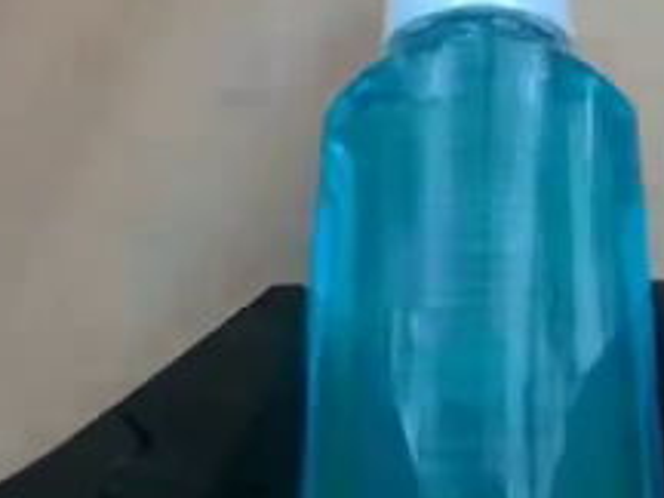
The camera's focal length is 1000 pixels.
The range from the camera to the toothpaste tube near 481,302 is 91 mm.
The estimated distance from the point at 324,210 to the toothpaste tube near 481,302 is 22 mm.
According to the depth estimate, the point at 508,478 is 86 mm from the camera.
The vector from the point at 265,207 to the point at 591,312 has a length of 55 mm.
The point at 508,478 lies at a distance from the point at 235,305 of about 55 mm.
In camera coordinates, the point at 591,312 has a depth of 93 mm.
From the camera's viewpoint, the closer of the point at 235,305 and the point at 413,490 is the point at 413,490.
